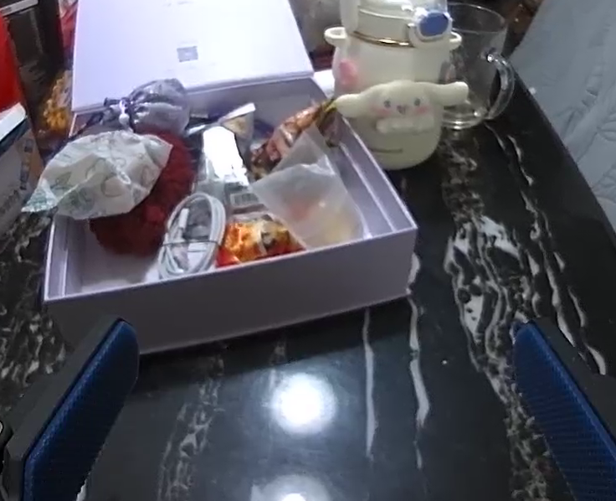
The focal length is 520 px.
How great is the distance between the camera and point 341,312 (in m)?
0.330

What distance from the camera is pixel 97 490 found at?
0.786 ft

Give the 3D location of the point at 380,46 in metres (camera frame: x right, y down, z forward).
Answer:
(0.053, -0.150, 0.357)

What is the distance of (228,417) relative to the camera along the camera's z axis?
277 mm

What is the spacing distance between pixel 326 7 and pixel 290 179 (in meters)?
0.352

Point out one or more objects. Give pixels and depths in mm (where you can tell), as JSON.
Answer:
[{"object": "white cable", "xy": [192, 240]}, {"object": "plush dog", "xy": [401, 91], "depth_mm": 359}, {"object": "glass mug", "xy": [476, 73]}, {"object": "open lilac box", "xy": [254, 282], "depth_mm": 292}, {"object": "purple drawstring pouch", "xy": [158, 102], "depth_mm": 395}, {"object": "patterned cloth pouch", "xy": [108, 173], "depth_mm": 303}]

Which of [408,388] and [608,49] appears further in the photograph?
[608,49]

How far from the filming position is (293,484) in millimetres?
248

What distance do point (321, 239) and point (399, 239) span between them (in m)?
0.050

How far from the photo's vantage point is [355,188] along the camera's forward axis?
38.9 centimetres

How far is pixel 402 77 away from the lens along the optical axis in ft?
1.191

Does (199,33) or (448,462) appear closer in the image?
(448,462)

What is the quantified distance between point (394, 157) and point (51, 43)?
389 mm

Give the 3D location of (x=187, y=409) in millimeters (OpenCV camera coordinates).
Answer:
(-68, 92, 280)

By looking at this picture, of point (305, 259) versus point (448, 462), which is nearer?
point (448, 462)

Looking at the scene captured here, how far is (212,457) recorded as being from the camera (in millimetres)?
259

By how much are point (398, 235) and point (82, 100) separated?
304 millimetres

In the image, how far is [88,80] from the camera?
424 mm
